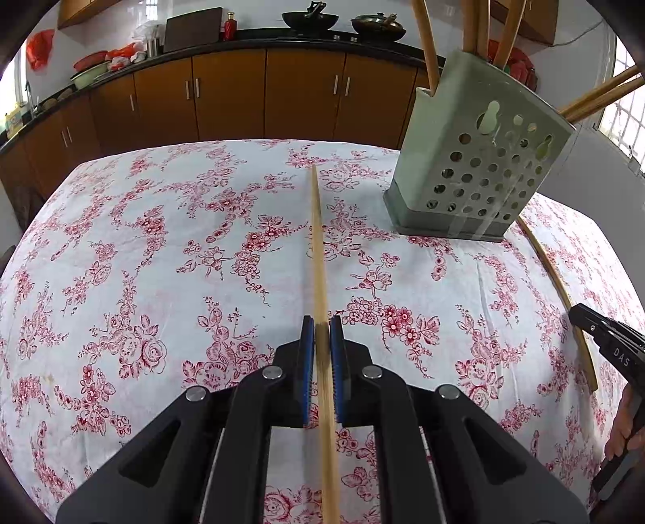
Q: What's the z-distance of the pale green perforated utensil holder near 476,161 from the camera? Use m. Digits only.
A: 0.134
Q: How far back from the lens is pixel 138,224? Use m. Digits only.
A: 0.161
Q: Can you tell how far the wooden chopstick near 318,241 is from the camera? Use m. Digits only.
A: 0.169
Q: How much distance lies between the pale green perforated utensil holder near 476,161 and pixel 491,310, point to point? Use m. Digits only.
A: 0.106
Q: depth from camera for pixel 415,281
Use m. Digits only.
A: 0.157
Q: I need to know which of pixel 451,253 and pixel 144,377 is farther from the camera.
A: pixel 451,253
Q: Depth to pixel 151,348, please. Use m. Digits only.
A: 0.106
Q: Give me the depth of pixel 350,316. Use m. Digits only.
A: 0.136
